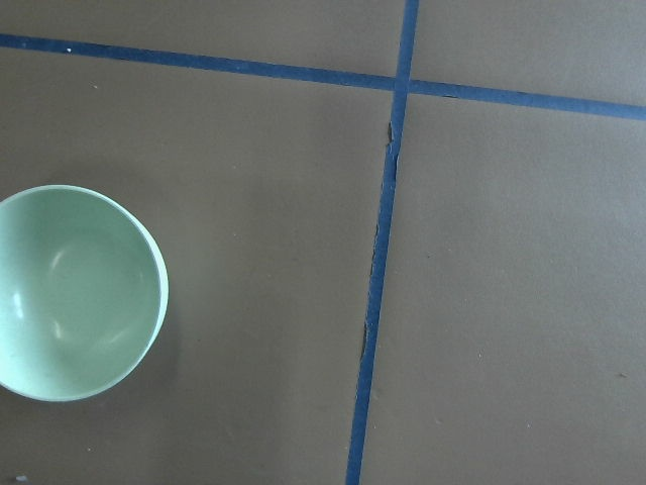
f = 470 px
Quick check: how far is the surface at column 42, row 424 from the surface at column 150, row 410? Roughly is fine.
81 mm

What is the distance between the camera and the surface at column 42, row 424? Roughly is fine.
344 mm

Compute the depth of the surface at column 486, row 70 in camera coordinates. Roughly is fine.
343 mm

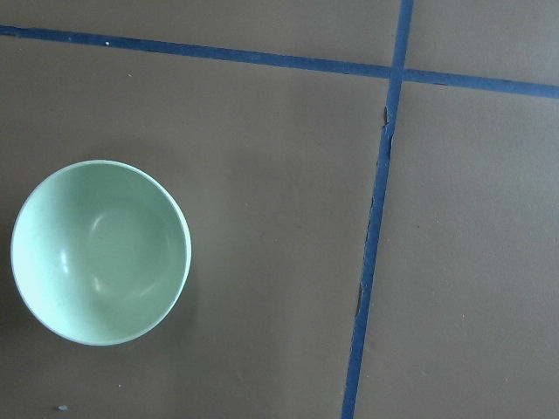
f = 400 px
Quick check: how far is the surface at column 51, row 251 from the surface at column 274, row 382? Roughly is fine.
211 mm

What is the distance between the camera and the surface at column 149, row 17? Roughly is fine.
349 mm

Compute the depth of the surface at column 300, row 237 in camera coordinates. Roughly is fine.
339 mm

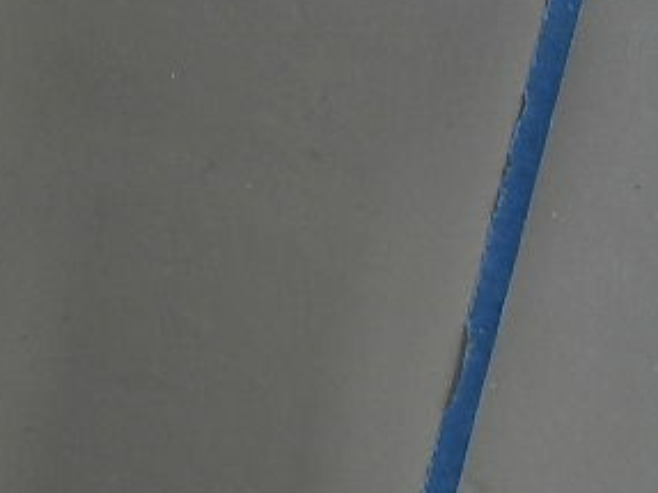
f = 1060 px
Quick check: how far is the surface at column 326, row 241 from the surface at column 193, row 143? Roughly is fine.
50 mm

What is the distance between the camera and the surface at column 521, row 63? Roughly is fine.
308 mm

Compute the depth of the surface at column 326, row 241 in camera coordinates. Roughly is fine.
325 mm

